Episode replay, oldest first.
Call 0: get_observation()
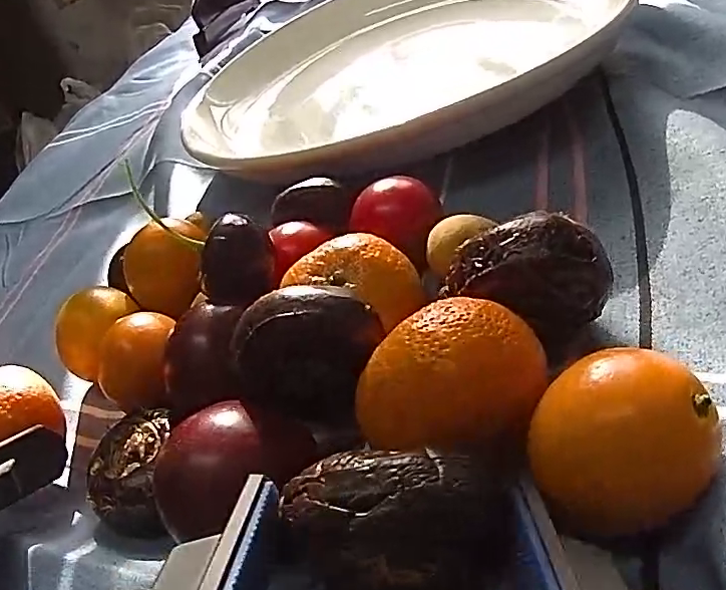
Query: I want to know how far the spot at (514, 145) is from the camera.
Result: 24.4 cm.
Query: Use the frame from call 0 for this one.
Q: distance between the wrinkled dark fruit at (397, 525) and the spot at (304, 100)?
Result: Close to 29.8 cm.
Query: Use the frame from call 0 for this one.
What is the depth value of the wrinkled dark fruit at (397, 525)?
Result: I'd say 10.7 cm.
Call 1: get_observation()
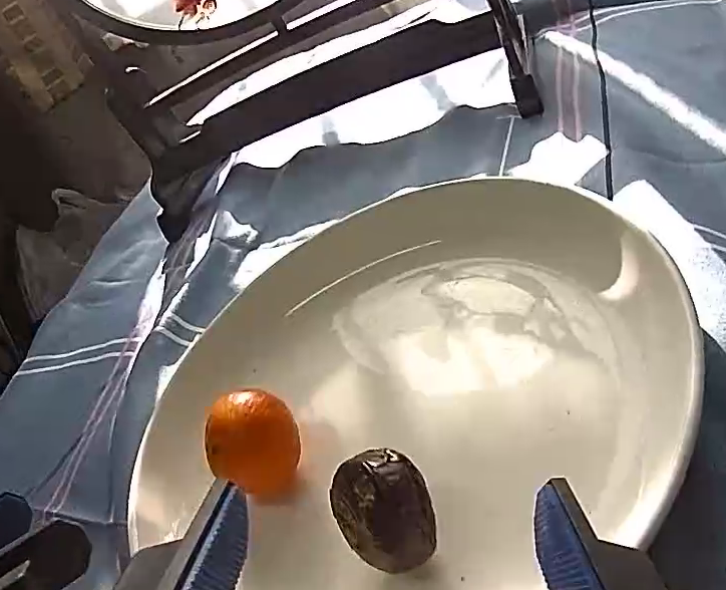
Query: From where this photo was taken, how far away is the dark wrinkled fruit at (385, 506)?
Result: That's 19.1 cm.
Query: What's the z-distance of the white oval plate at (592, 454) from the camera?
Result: Maybe 20.2 cm.
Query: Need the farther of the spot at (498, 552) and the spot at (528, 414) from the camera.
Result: The more distant is the spot at (528, 414).
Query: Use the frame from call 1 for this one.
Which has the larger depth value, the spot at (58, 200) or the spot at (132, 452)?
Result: The spot at (58, 200), by depth.
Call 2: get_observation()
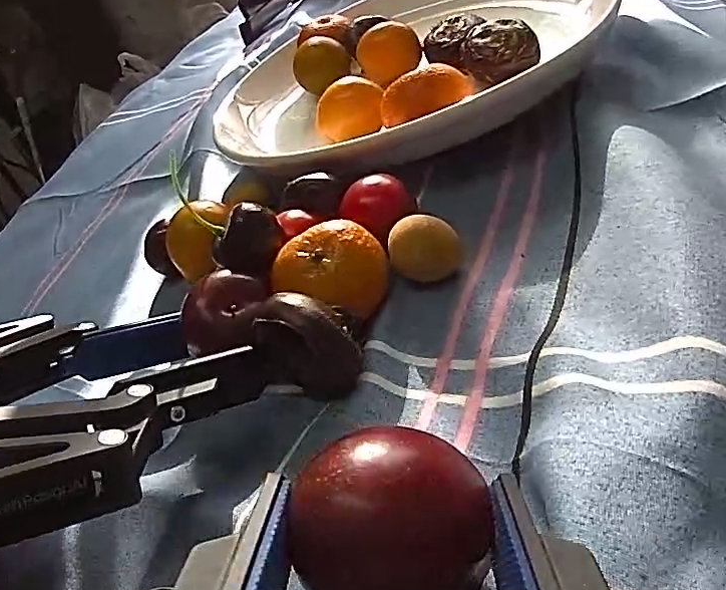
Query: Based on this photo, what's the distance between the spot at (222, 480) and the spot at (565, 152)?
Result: It comes to 19.0 cm.
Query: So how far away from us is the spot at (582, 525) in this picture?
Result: 11.8 cm from the camera.
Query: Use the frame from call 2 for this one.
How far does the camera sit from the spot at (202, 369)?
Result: Approximately 18.8 cm.
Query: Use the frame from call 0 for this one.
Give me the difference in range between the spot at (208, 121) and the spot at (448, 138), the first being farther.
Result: 11.5 cm behind.
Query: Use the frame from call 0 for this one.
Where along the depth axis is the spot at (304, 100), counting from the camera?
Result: Depth: 35.6 cm.
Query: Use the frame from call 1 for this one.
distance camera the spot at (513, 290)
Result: I'd estimate 27.8 cm.
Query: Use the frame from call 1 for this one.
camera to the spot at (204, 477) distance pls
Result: Around 29.1 cm.
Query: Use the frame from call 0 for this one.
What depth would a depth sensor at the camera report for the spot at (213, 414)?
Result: It's about 14.5 cm away.
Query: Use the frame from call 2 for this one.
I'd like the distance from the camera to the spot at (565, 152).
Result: 25.2 cm or so.
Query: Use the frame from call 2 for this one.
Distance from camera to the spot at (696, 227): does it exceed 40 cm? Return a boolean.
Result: false
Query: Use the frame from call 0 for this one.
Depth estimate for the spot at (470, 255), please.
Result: It's about 14.9 cm away.
